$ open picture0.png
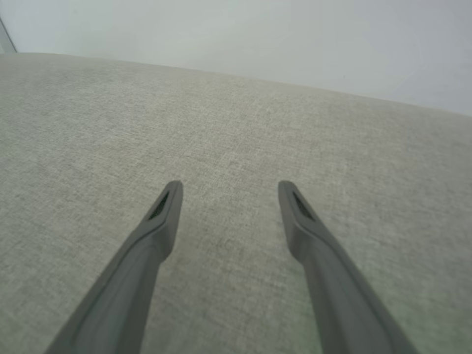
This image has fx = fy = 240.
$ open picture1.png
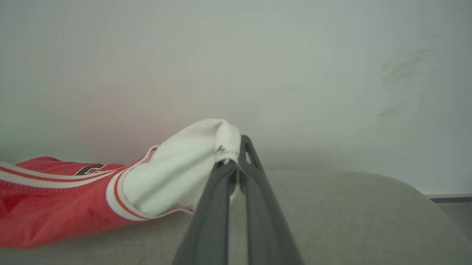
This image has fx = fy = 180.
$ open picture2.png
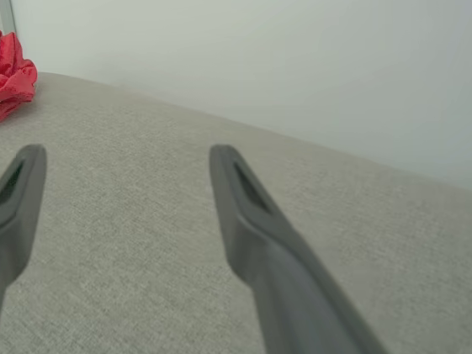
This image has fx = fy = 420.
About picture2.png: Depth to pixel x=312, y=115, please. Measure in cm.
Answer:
62.3 centimetres
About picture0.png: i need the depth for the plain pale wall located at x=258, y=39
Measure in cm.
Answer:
43.2 centimetres
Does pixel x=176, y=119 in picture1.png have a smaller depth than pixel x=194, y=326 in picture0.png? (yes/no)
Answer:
no
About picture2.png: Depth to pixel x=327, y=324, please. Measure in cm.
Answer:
7.2 centimetres
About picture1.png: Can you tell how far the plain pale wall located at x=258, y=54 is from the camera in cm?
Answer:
28.9 centimetres
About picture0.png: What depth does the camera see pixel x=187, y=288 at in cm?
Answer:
9.2 centimetres
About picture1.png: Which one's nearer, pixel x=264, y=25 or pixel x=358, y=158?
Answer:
pixel x=264, y=25
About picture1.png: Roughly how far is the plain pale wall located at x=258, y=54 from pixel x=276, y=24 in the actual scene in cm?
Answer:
5.0 centimetres
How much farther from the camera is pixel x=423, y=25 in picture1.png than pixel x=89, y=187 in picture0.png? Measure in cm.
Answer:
13.3 centimetres
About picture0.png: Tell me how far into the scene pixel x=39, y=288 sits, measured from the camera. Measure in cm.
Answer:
9.0 centimetres
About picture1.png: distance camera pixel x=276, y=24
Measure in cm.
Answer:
26.4 centimetres
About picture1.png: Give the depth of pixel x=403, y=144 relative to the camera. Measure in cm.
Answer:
41.8 centimetres
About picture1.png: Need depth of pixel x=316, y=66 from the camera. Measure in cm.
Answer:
30.2 centimetres
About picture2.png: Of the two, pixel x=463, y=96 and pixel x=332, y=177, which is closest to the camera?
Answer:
pixel x=332, y=177
